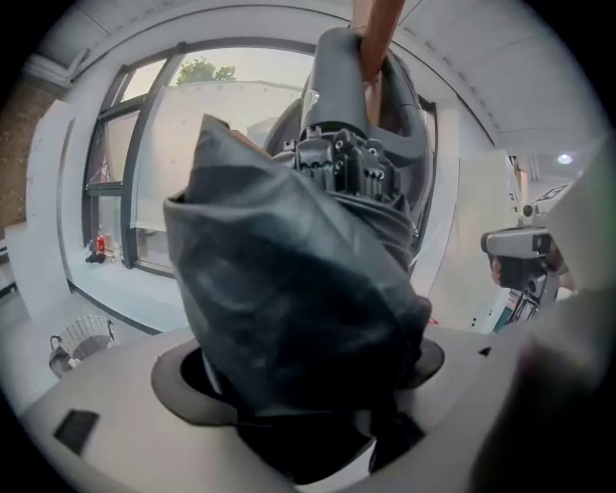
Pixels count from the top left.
> I want to know how far point (189, 166) is from the camera. Report lengths in millimeters. Just the number.
802
> Estimate how far from the lens point (440, 240) is. Report lengths in millimeters. Just the number.
1001
> how far away is point (421, 284) from the camera in this shot
Report lengths in millimeters. Just the number.
1121
> What's the z-distance of point (265, 114) from the camera (millimeters)? Just the number.
802
